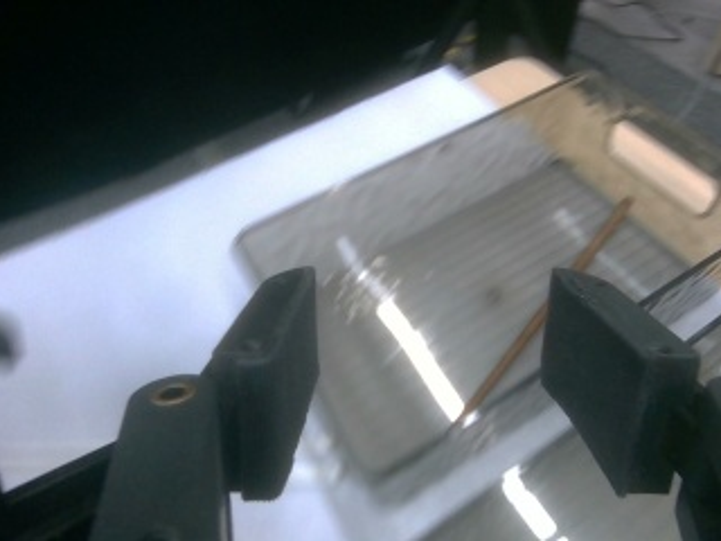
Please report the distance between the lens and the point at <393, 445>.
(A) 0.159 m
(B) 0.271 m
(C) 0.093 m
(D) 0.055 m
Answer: (B) 0.271 m
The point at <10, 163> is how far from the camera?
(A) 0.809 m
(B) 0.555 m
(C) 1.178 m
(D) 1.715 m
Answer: (C) 1.178 m
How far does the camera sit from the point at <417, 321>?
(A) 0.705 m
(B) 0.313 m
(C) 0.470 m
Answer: (B) 0.313 m
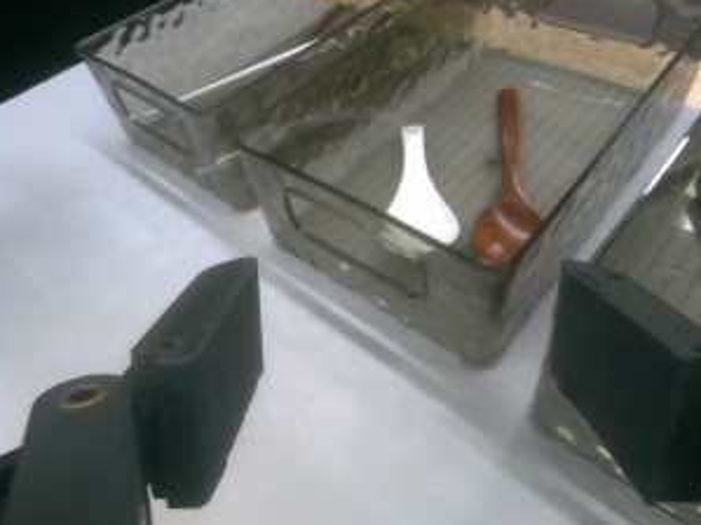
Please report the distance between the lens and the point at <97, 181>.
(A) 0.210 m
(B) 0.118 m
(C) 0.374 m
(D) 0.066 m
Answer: (C) 0.374 m
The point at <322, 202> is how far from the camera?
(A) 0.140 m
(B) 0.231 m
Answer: (B) 0.231 m
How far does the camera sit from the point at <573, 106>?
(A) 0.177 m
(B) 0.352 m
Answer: (B) 0.352 m
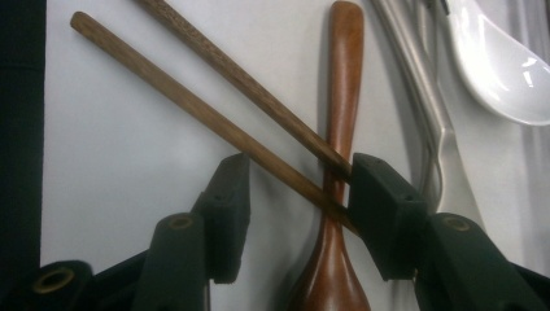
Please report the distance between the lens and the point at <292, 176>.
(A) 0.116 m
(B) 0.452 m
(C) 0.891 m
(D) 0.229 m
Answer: (A) 0.116 m
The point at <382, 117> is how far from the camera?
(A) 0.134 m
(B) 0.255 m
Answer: (A) 0.134 m
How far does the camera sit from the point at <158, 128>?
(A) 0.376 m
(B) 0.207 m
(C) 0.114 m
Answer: (C) 0.114 m
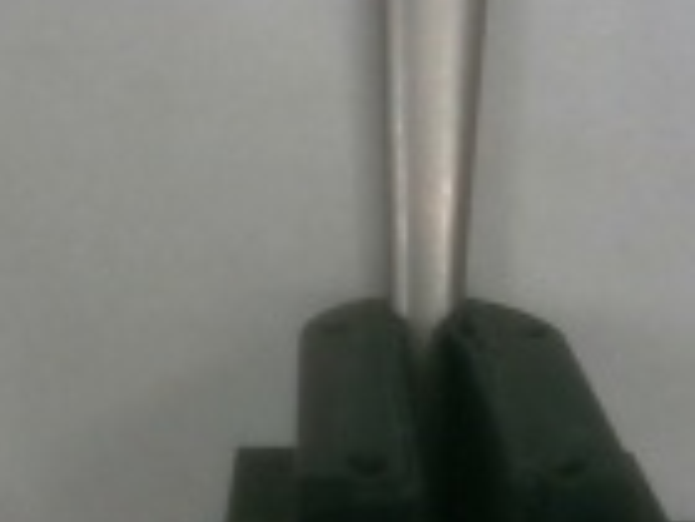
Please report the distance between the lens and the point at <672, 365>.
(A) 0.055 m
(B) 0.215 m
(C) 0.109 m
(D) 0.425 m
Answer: (C) 0.109 m
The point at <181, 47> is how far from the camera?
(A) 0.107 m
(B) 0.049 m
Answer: (A) 0.107 m
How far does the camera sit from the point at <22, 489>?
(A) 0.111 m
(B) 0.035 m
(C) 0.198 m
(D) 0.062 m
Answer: (A) 0.111 m
